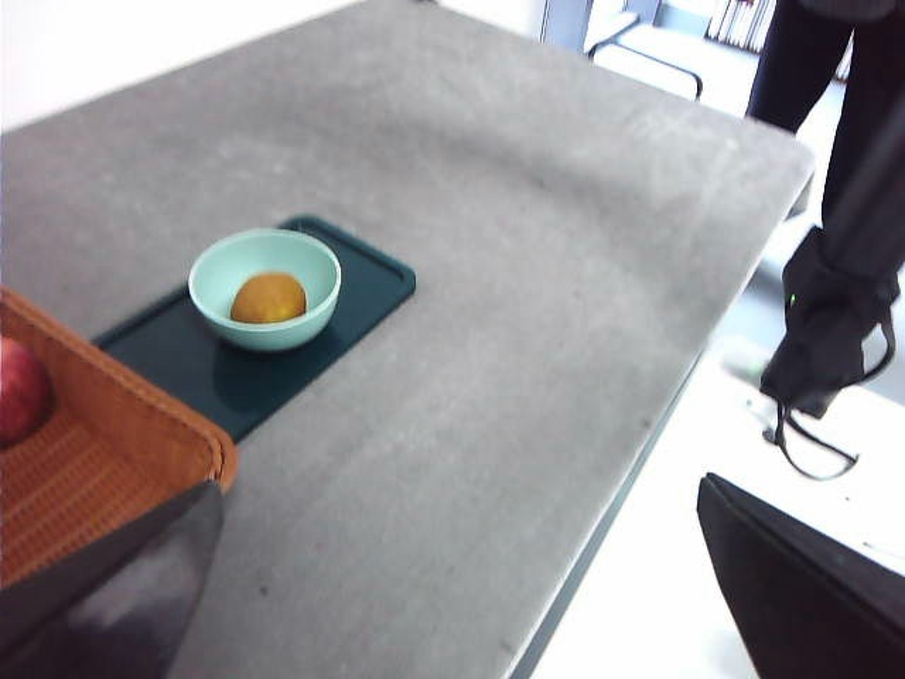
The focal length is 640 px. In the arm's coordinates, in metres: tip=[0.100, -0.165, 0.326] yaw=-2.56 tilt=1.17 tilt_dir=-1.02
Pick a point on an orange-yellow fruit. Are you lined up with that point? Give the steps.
Orange-yellow fruit: at (270, 297)
Spot straight below the gripper: below the picture
Gap right in the picture ≈ -0.143 m
Gap up in the picture ≈ 0.342 m
Picture right, in the arm's axes = (cos(yaw), sin(yaw)) = (cos(-2.56), sin(-2.56)) = (-0.836, -0.549)
Picture up, in the arm's axes = (-sin(yaw), cos(yaw)) = (0.549, -0.836)
Move = gap right × picture right + gap up × picture up = -0.143 × (-0.836, -0.549) + 0.342 × (0.549, -0.836) = (0.307, -0.207) m
New position = tip + move = (0.100, -0.165) + (0.307, -0.207) = (0.407, -0.372) m
Length of the move = √(0.307² + (-0.207)²) = 0.370 m
Lined up (within 0.02 m)? 0.370 ≥ 0.02, so no
